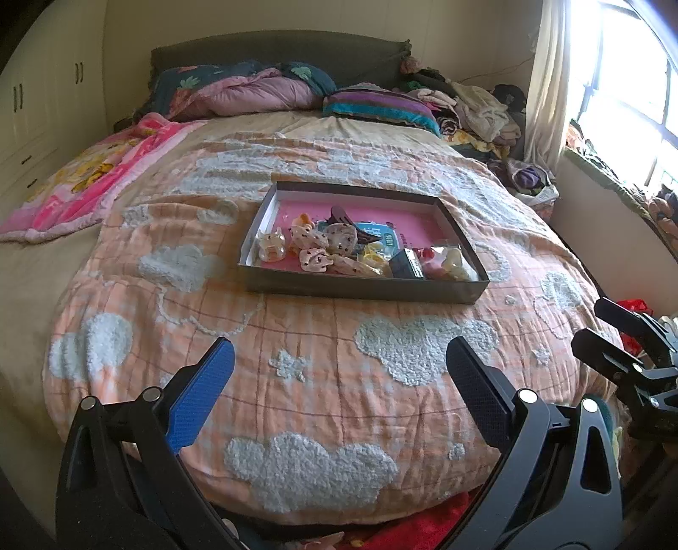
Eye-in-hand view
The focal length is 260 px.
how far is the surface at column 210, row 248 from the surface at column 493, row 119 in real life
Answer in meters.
Approx. 1.907 meters.

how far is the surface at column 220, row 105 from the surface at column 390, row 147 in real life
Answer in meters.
Approx. 0.901 meters.

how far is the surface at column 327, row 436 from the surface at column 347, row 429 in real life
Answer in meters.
Approx. 0.019 meters.

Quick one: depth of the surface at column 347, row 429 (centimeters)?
Approx. 19.9 centimeters.

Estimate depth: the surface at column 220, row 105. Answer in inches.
Approx. 40.0 inches.

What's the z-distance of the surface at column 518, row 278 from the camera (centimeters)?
Approx. 35.5 centimeters.

